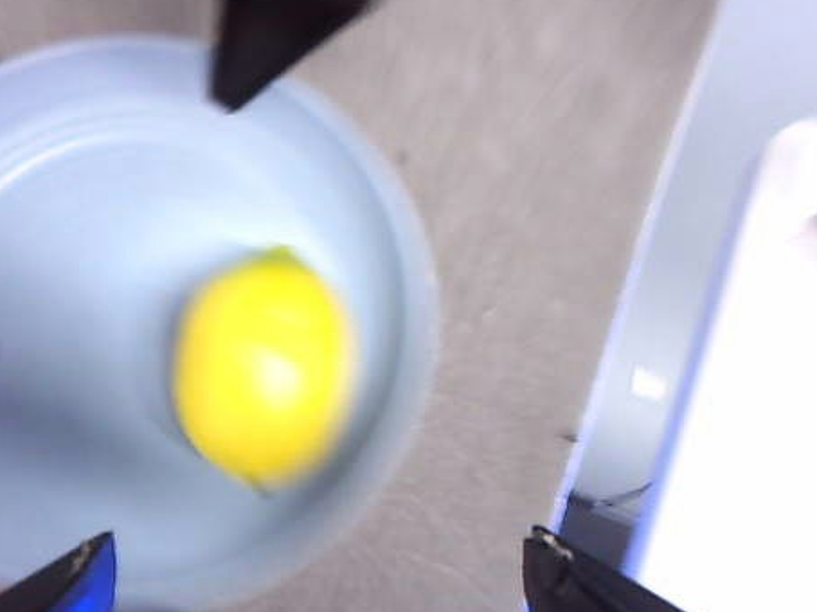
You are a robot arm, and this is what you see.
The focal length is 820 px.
Please say if the plate @ column 51, row 146 is on the left or right of the tool. To line up with the plate @ column 51, row 146, the gripper must shift left.
From this vantage point, how far off is the plate @ column 51, row 146? A rough figure will do. Seen from the camera, the plate @ column 51, row 146 lies at a depth of 0.30 meters.
In this camera frame, is the plate @ column 51, row 146 above or below where the gripper is pointing, i.e. should it move up or down? To be aimed dead at the plate @ column 51, row 146, I should move in my camera view up.
